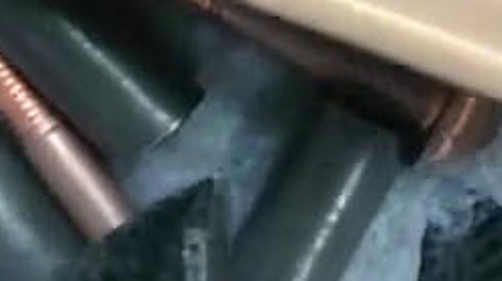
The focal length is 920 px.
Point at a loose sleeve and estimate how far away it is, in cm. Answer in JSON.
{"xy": [341, 155], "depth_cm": 14.1}
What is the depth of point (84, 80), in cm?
14.0
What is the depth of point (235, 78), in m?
0.154
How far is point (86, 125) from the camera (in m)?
0.143
